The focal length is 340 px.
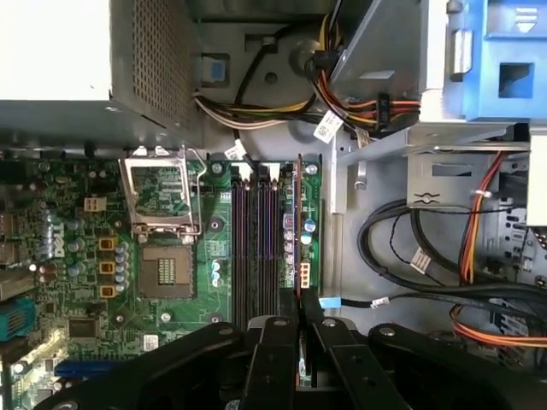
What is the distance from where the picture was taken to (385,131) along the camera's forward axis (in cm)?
23.8

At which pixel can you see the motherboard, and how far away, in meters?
(171, 299), 0.263 meters

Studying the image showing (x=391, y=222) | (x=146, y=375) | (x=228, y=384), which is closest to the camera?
(x=146, y=375)

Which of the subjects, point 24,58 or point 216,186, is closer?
point 24,58

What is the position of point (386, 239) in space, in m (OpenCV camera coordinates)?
(0.093, 0.025, 0.277)

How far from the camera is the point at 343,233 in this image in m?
0.28

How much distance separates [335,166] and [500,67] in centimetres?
15.9

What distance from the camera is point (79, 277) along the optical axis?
0.26m

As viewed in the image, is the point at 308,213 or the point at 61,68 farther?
the point at 308,213

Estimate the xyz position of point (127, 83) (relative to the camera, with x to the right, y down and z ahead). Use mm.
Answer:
(-55, -48, 127)

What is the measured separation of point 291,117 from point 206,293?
0.15m

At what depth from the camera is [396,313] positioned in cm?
27.9

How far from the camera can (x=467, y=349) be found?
0.25m

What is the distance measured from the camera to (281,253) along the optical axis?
25.6 centimetres

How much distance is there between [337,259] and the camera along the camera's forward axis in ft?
0.91

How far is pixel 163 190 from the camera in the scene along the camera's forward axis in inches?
10.18

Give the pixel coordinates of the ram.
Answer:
(298, 226)

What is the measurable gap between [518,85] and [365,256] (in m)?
0.18

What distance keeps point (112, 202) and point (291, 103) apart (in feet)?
0.52
